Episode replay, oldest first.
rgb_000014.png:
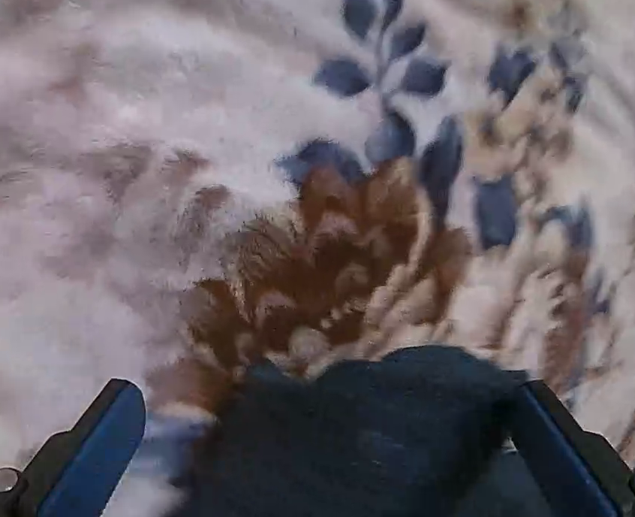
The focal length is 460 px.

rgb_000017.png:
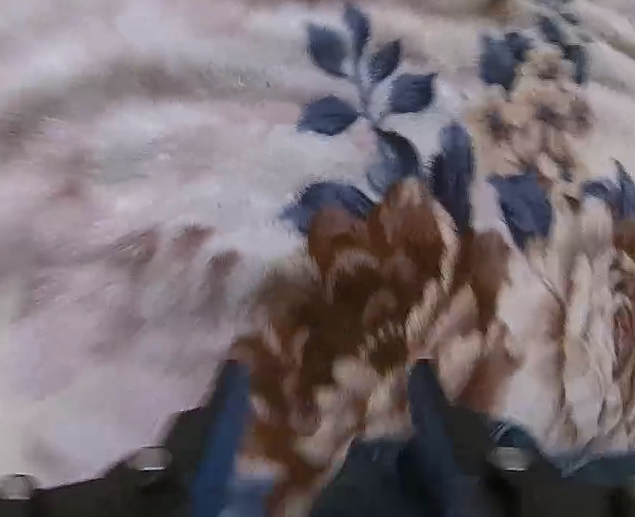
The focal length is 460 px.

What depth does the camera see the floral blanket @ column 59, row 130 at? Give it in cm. 13
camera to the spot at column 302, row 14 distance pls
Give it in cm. 16
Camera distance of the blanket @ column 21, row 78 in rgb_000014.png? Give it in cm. 10
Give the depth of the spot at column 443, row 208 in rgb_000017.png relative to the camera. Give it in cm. 19
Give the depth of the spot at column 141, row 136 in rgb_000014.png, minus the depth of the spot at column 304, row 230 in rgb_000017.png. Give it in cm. -4
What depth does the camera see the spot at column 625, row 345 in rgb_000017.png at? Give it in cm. 26
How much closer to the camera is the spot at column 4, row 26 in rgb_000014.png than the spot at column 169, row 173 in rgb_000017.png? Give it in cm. 5
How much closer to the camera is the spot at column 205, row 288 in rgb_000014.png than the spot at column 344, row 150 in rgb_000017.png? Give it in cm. 3
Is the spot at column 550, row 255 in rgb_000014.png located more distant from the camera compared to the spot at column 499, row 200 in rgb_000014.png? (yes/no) yes
